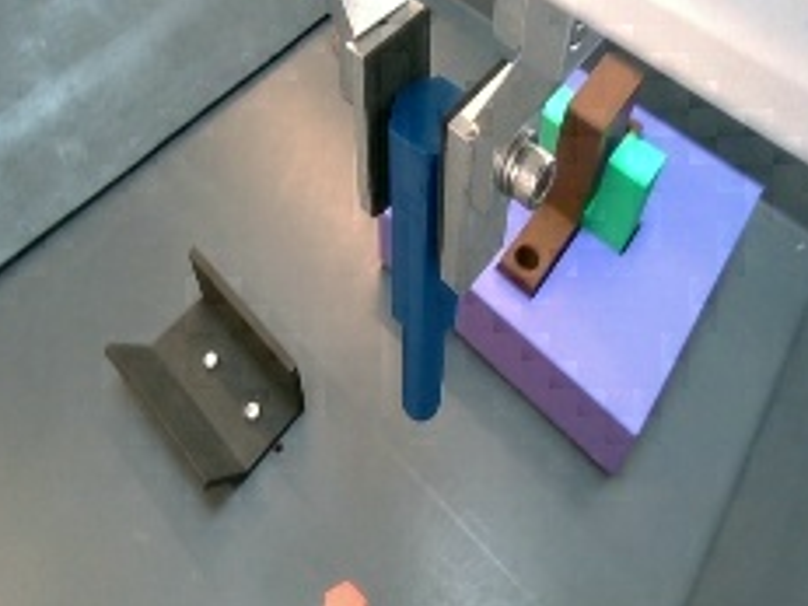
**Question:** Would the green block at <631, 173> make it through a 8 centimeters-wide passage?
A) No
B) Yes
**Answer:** B)

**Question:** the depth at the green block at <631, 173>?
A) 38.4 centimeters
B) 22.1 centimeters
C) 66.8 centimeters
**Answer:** A)

